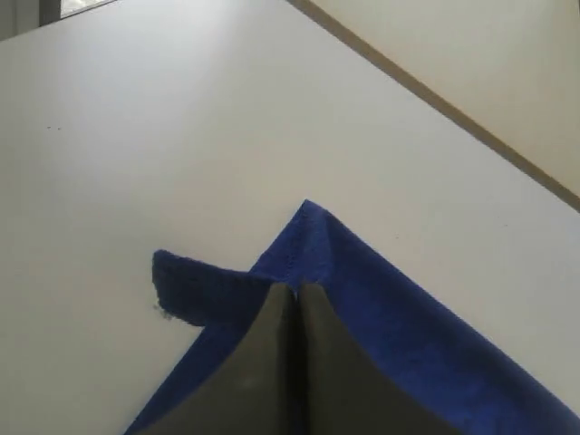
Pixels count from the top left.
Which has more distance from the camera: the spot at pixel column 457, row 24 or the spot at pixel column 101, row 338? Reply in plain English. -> Looks like the spot at pixel column 457, row 24.
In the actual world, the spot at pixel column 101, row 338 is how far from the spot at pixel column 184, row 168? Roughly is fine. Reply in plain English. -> ~16 centimeters
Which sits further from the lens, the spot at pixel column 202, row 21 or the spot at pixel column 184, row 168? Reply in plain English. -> The spot at pixel column 202, row 21 sits farther back.
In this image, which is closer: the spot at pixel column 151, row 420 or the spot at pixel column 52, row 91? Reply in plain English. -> The spot at pixel column 151, row 420, by the look of it.
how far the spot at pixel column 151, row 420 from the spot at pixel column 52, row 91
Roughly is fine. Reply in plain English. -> About 28 centimeters, straight-line.
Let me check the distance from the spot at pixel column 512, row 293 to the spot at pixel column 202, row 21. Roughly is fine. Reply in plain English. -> approx 46 centimeters
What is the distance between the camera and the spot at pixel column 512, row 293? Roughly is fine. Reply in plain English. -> It's about 45 centimeters away.
